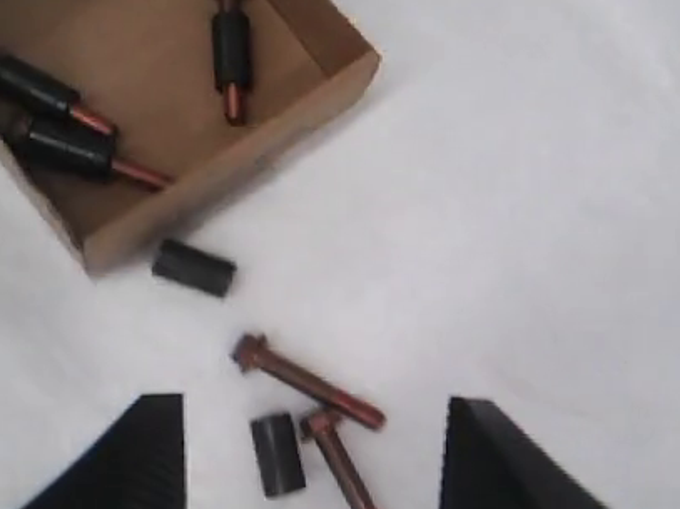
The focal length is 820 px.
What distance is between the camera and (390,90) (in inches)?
15.52

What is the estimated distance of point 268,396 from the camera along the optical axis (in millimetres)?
353

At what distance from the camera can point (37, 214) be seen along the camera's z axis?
34.5 centimetres

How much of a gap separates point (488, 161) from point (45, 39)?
21.0 cm

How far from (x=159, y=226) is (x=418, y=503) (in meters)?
0.162

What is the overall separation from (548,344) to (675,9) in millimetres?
195

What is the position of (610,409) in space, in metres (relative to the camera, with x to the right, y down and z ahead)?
(0.124, 0.071, 0.388)

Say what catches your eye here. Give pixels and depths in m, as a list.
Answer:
- box [234, 147]: 0.316 m
- loose bolts [306, 383]: 0.347 m

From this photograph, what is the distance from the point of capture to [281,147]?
1.188 feet

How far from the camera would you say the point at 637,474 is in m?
0.384

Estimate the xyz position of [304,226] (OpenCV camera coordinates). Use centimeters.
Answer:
(-1.6, -1.3, 37.2)

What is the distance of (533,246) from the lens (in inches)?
15.57

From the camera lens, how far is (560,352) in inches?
15.27

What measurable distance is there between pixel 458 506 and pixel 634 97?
0.358m

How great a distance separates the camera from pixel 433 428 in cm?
36.7

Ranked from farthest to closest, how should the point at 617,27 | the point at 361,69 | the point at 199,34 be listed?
the point at 617,27 > the point at 199,34 > the point at 361,69

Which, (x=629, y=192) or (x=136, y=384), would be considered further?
(x=629, y=192)

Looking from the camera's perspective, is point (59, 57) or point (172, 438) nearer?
point (172, 438)
